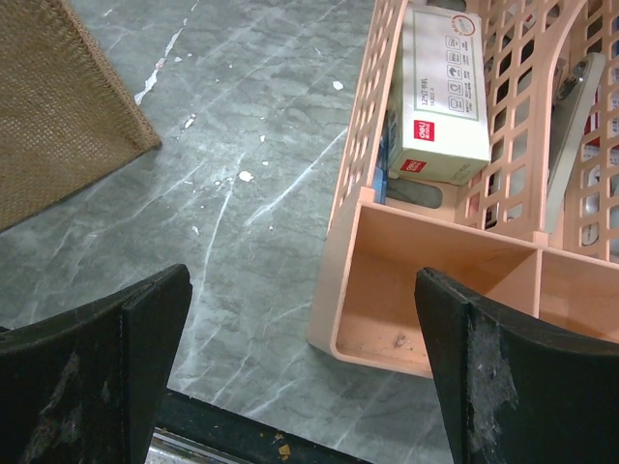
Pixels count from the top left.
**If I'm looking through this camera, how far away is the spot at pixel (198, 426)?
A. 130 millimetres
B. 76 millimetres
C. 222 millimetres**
C

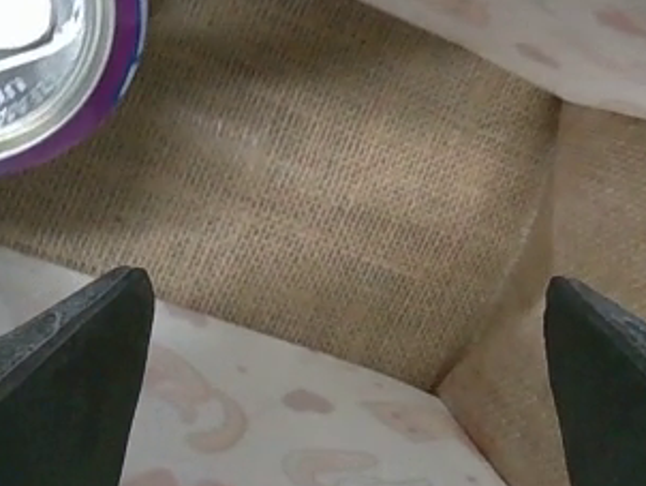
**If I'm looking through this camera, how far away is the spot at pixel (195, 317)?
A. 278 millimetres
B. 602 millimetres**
A

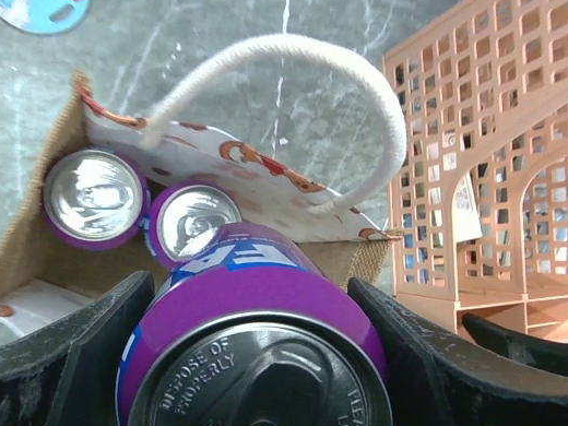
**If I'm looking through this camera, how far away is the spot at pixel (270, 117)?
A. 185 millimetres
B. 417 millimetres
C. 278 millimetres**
B

